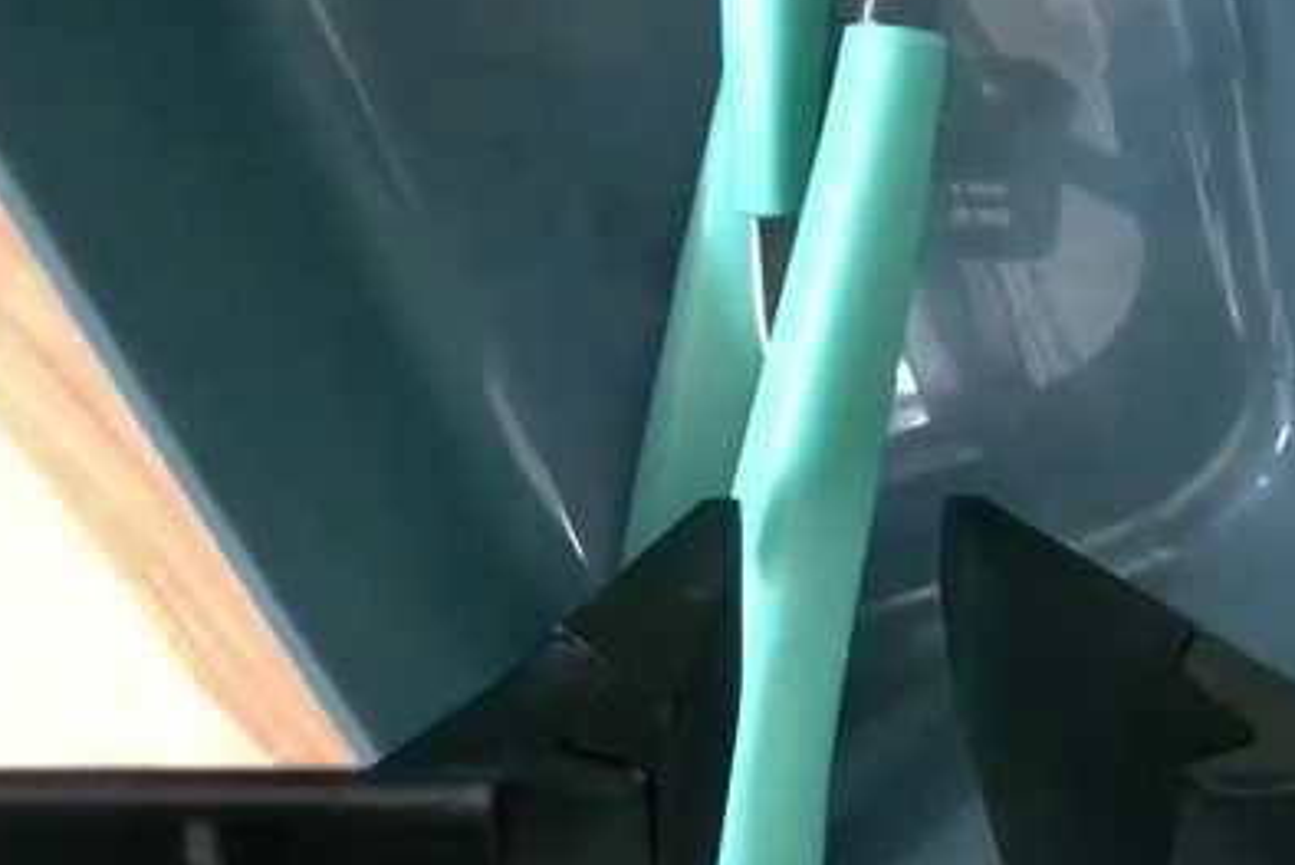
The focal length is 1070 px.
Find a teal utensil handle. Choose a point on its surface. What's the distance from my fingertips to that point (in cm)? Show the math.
Where the fingertips would meet: at (851, 549), depth ≈ 11.0 cm
Teal utensil handle: at (823, 402), depth ≈ 10.7 cm
Forward = object depth - fingertip depth = 10.7 - 11.0 = -0.3 cm
Right of the fingertips ≈ -0.3 cm
Down from the fingertips ≈ -1.5 cm
Straight-line distance = sqrt(forward^2 + right^2 + down^2) = sqrt((-0.3)^2 + (-0.3)^2 + (-1.5)^2) = 1.6 cm
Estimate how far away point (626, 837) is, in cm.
5.1
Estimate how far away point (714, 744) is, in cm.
7.9
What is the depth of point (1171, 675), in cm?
6.7
